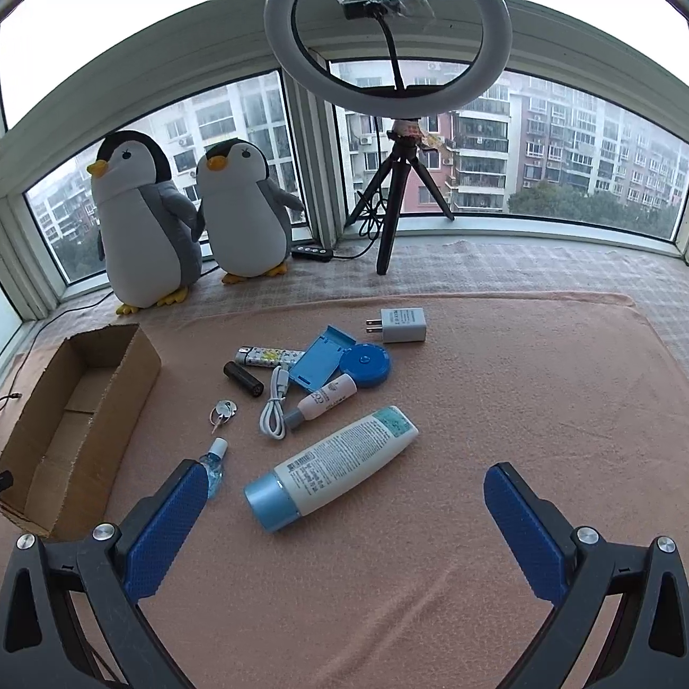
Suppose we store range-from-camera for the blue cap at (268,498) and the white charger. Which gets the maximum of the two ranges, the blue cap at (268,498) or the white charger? the white charger
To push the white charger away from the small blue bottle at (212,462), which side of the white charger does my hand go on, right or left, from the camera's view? left
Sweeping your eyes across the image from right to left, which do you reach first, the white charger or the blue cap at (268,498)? the white charger
